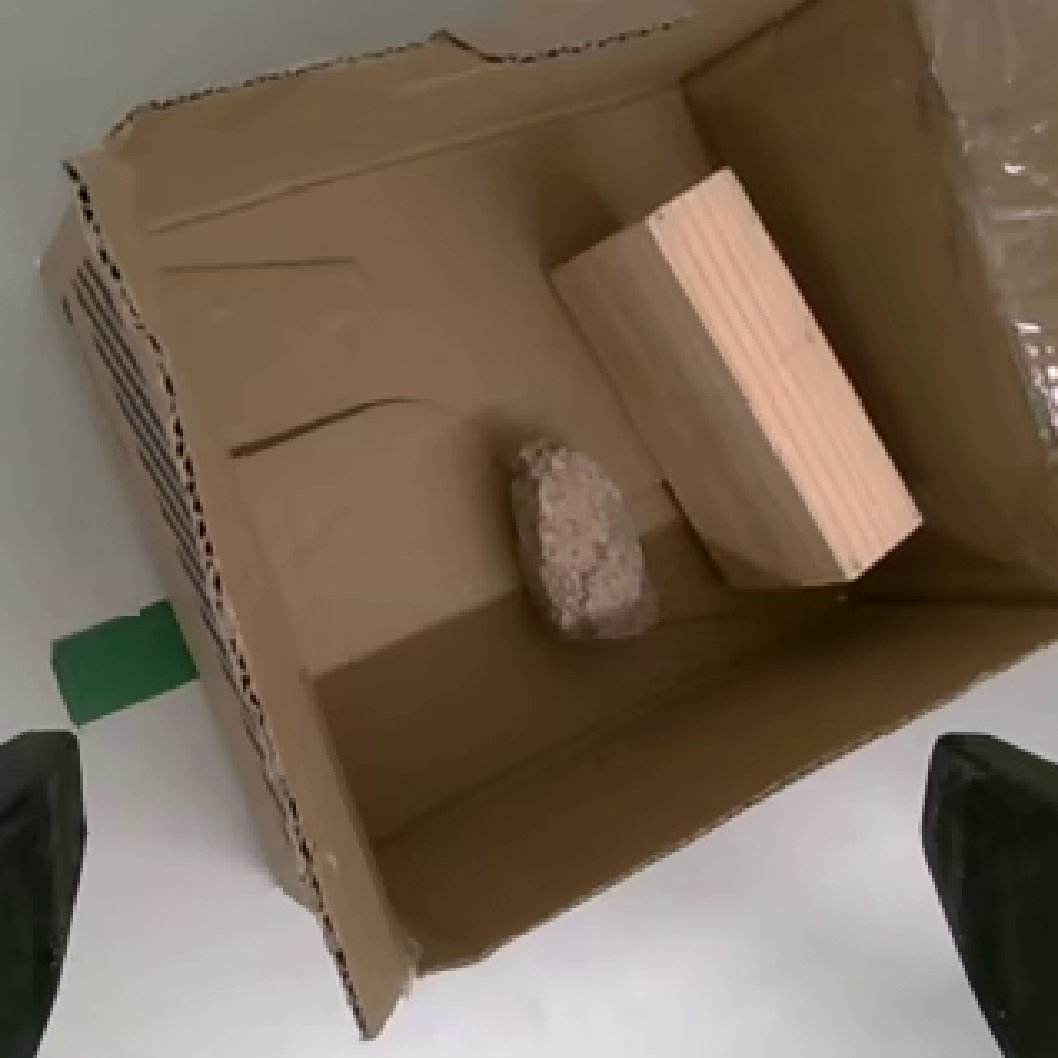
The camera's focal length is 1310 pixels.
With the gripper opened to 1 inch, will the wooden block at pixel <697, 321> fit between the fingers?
no
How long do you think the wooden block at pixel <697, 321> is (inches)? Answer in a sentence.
Based on the photo, the length of the wooden block at pixel <697, 321> is estimated at 4.8 inches.
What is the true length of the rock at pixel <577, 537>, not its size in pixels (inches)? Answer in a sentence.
The true length of the rock at pixel <577, 537>, not its pixel size, is 2.5 inches.
